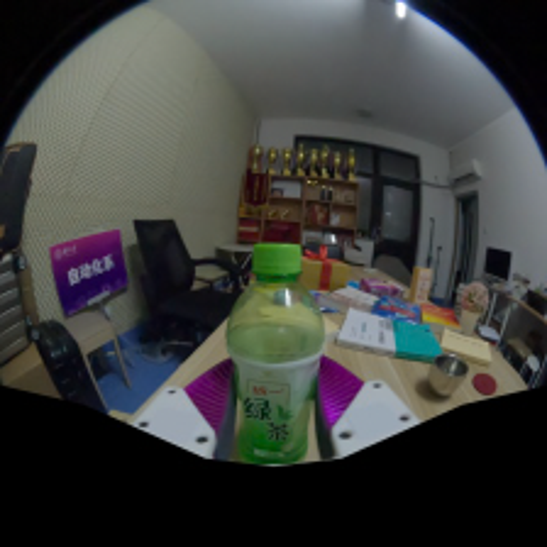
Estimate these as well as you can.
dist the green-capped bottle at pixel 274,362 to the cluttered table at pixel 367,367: 0.33 m.
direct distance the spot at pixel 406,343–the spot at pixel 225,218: 2.71 m.
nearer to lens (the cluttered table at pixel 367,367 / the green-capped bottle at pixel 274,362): The green-capped bottle.
